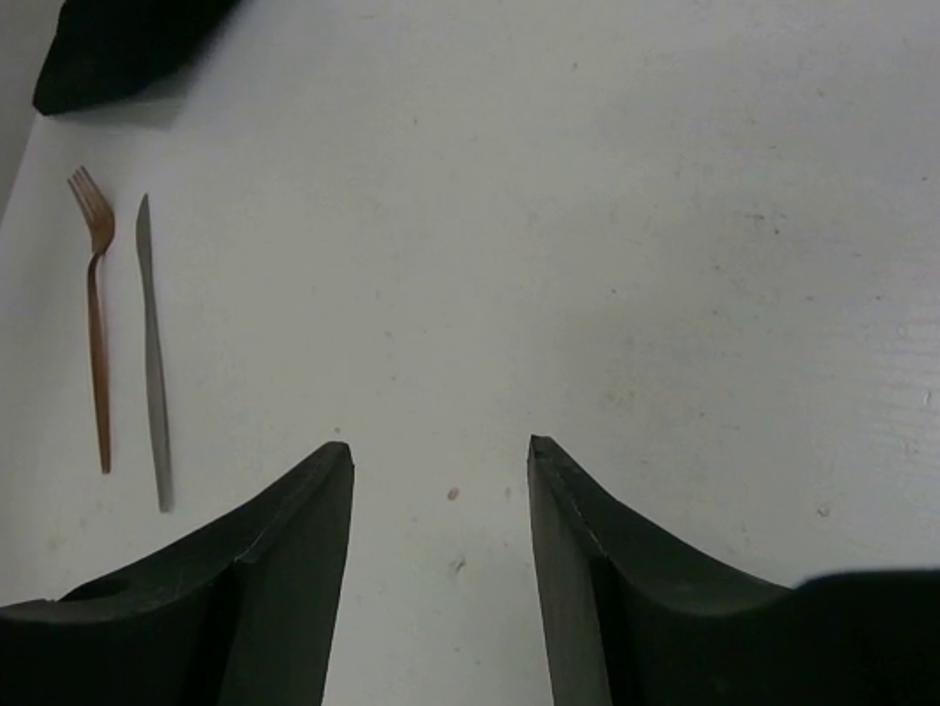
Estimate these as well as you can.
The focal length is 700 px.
Operator: Using the fork @ (x=94, y=316) as the anchor, which vertical direction in the image is the placemat @ (x=143, y=7)? Answer up or down.
Robot: up
Operator: the spot where the knife @ (x=154, y=352) is: what camera-relative move (left/right, up/down, forward/back) gets the placemat @ (x=143, y=7) there? I need it in cm. Count left and up and forward as positive.
Robot: [-2.7, -22.8, -4.2]
Operator: If the fork @ (x=94, y=316) stays perfectly still, does the gripper have to move to the right to line up with it? True or false?
Robot: False.
